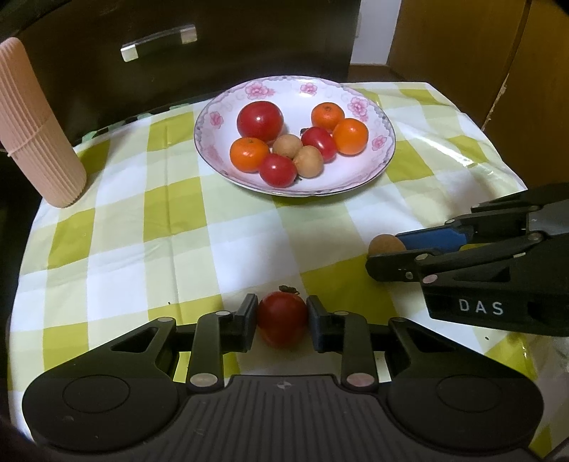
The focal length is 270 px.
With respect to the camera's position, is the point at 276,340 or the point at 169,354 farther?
the point at 276,340

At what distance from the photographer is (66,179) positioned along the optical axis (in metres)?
0.194

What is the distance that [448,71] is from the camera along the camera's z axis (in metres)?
0.547

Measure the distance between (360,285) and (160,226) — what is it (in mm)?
163

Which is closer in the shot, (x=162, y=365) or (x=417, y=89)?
(x=162, y=365)

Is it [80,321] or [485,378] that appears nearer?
[485,378]

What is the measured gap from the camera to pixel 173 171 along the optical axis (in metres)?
0.235

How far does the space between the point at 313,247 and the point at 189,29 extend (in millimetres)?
278

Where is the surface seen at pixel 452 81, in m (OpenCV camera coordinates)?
(0.492, -0.462, 0.554)

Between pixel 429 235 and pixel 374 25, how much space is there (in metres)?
0.875

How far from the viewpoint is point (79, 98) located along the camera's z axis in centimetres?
23.3

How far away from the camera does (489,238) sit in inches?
5.32

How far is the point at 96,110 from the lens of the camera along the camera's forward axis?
26.2cm

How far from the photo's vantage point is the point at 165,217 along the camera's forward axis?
0.208m

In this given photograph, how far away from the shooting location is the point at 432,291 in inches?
3.90

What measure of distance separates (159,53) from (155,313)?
29.7cm

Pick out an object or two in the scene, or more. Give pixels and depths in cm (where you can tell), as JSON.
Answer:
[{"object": "white flowered plate", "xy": [359, 178], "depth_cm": 20.0}, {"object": "ribbed pink cylinder", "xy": [34, 124]}, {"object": "small red tomato", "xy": [282, 317], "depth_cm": 13.8}, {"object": "longan", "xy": [386, 244], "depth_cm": 17.2}]

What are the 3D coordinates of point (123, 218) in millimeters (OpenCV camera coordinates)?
(-143, -20, 207)
